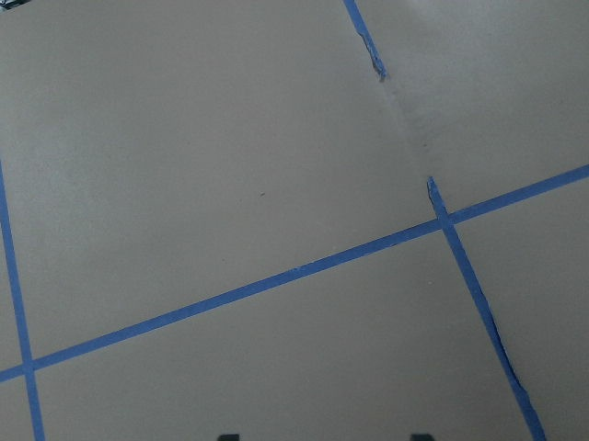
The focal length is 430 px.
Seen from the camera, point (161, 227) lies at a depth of 41 cm.
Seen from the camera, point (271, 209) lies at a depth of 40 cm.
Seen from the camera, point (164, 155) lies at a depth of 43 cm.
